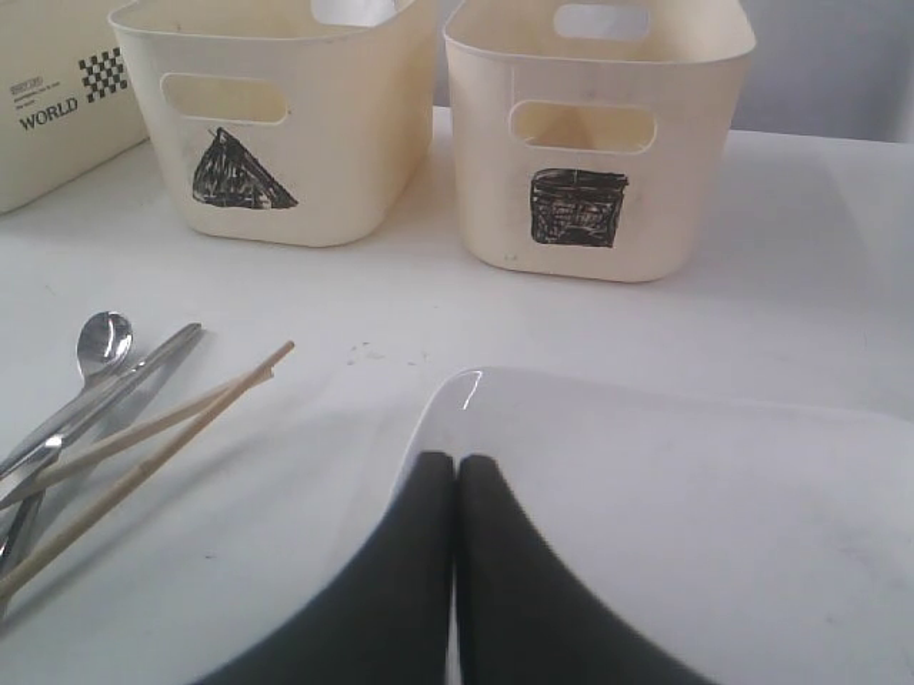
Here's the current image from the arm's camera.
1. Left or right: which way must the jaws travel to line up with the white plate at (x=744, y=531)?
right
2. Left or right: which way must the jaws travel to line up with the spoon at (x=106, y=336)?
left
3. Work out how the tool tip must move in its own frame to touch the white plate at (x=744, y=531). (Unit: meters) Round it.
0.13 meters to the right, 0.13 meters down, 0.15 meters forward
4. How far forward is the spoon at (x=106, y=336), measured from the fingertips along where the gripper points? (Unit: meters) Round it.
0.27 meters
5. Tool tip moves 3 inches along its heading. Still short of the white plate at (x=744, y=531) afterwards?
yes
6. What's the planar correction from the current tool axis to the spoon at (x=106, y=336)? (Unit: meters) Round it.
0.19 meters to the left, 0.08 meters down
